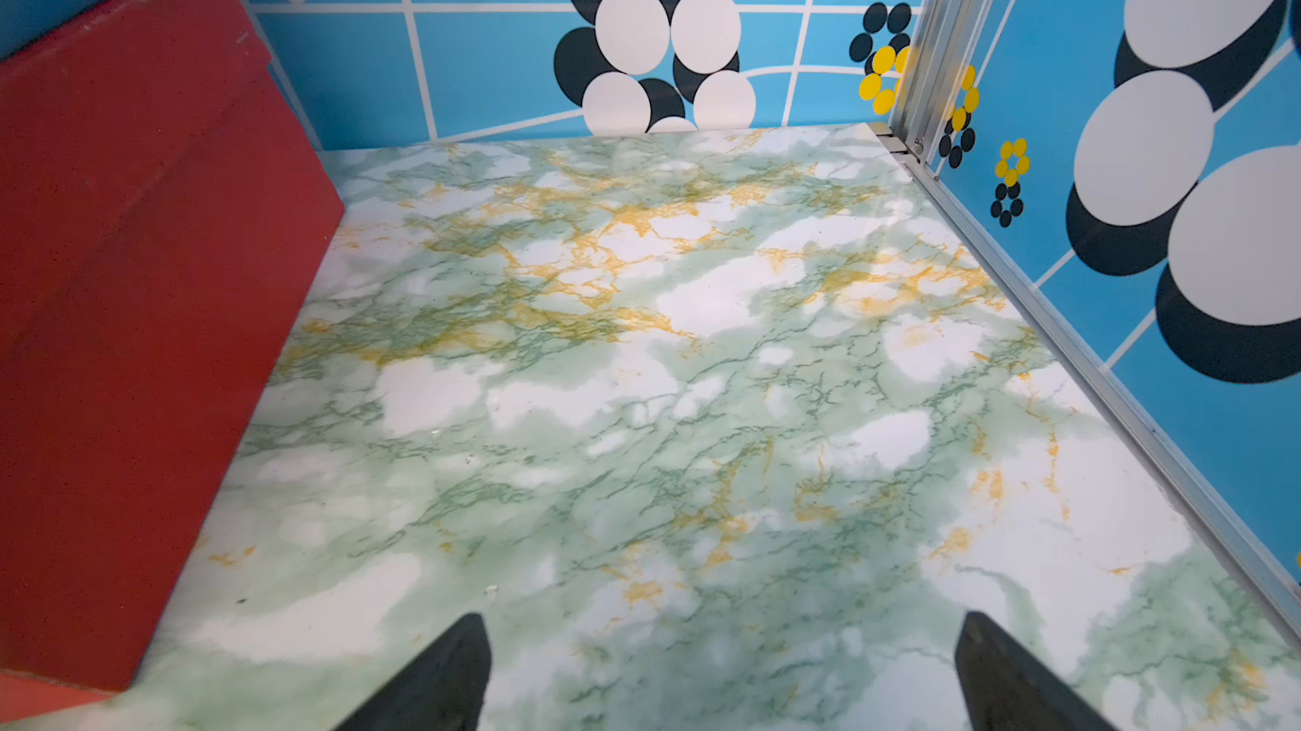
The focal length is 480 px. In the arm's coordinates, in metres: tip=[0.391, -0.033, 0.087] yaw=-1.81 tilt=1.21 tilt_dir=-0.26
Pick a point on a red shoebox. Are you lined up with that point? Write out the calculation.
Red shoebox: pixel (166, 207)
Spot straight below the gripper: (697, 715)
Gap right in the image ≈ -0.194 m
Gap up in the image ≈ 0.123 m
Image right, in the arm's axes = (cos(yaw), sin(yaw)) = (cos(-1.81), sin(-1.81)) = (-0.237, -0.972)
Image up, in the arm's axes = (-sin(yaw), cos(yaw)) = (0.972, -0.237)
Move = gap right · image right + gap up · image up = -0.194 · (-0.237, -0.972) + 0.123 · (0.972, -0.237) = (0.166, 0.159) m
Target = tip + move = (0.391, -0.033) + (0.166, 0.159) = (0.557, 0.126) m
Distance to move = √(0.166² + 0.159²) = 0.230 m
Lined up (within 0.02 m)? 0.230 ≥ 0.02, so no
